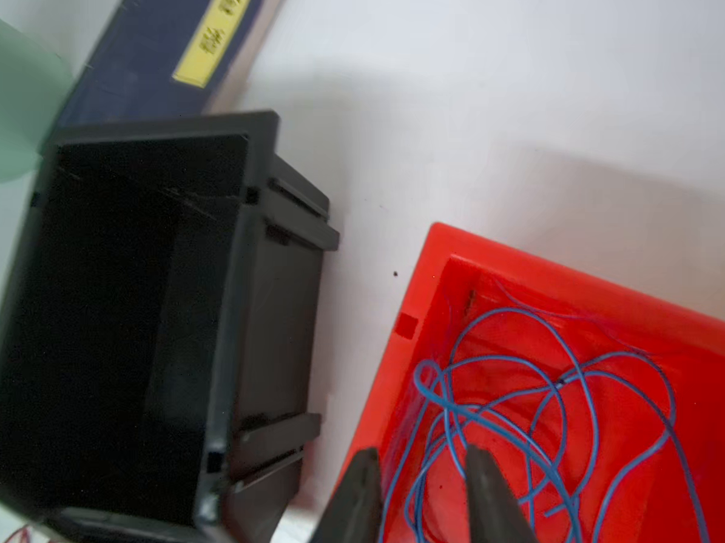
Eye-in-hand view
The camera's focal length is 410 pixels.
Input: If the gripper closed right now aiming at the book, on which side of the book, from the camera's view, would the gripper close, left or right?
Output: right
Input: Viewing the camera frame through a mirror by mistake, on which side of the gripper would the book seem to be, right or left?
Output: right
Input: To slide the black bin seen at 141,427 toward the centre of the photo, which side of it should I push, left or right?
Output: left
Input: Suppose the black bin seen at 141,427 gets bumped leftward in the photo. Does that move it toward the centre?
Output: no
